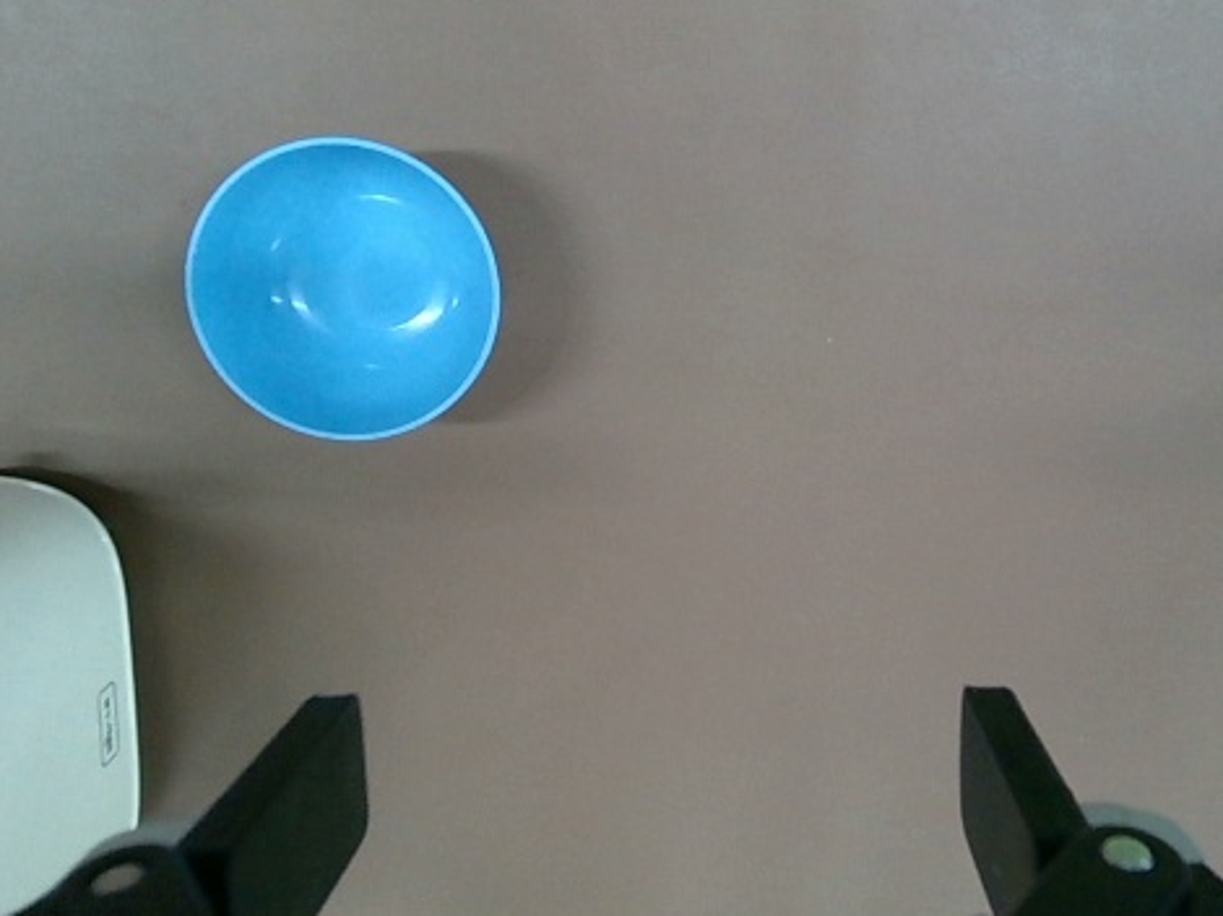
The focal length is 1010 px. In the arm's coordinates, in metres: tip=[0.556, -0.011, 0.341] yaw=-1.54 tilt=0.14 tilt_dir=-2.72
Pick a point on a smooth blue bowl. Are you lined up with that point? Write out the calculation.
Smooth blue bowl: pixel (339, 264)
Going straight down, the gripper lands at: (672, 301)
Offset right in the picture ~ -0.158 m
Offset up in the picture ~ 0.026 m
Picture right, in the arm's axes = (cos(yaw), sin(yaw)) = (cos(-1.54), sin(-1.54)) = (0.031, -1.000)
Picture up, in the arm's axes = (-sin(yaw), cos(yaw)) = (1.000, 0.031)
Move = offset right * picture right + offset up * picture up = -0.158 * (0.031, -1.000) + 0.026 * (1.000, 0.031) = (0.021, 0.159) m
Target = tip + move = (0.556, -0.011) + (0.021, 0.159) = (0.577, 0.148) m
Length of the move = sqrt(0.021**2 + 0.159**2) = 0.160 m
Lined up (within 0.02 m)? 0.160 >= 0.02, so no
